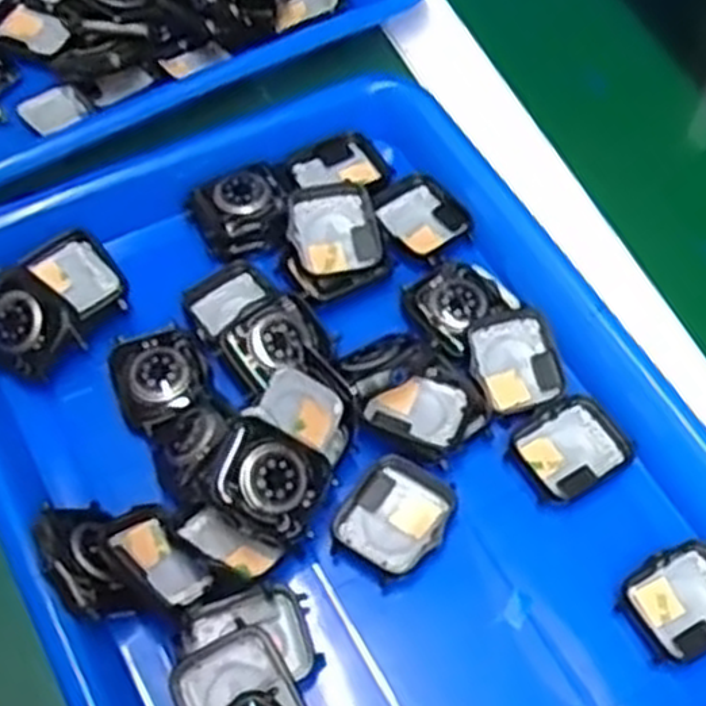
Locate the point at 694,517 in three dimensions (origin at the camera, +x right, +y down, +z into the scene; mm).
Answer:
(133, 64, 380)

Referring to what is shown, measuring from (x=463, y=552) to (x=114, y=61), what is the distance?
283 mm

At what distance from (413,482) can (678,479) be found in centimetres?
10.5

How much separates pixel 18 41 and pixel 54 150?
3.94 inches

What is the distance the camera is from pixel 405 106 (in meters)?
0.478

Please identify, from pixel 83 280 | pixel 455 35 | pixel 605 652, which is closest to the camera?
pixel 605 652

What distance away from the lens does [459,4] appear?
85.6 centimetres

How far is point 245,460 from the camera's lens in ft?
1.185

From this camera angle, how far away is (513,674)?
0.353 metres

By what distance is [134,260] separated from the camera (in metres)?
0.458

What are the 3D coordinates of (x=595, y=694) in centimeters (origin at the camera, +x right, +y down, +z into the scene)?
(8.7, 12.3, 35.1)

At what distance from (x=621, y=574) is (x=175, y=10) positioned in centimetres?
34.2

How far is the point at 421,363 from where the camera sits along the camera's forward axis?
15.58 inches

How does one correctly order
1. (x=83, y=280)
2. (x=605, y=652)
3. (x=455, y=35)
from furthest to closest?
(x=455, y=35)
(x=83, y=280)
(x=605, y=652)

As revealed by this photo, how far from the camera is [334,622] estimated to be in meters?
0.362

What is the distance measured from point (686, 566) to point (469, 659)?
0.297ft

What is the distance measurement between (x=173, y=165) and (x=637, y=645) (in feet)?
0.931

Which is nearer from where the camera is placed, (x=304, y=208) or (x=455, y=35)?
(x=304, y=208)

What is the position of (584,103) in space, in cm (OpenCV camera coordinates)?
(22.3, -23.9, 96.4)

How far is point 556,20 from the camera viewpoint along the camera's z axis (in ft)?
2.932

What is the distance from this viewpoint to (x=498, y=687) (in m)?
0.350

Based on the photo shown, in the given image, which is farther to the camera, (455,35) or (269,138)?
(455,35)
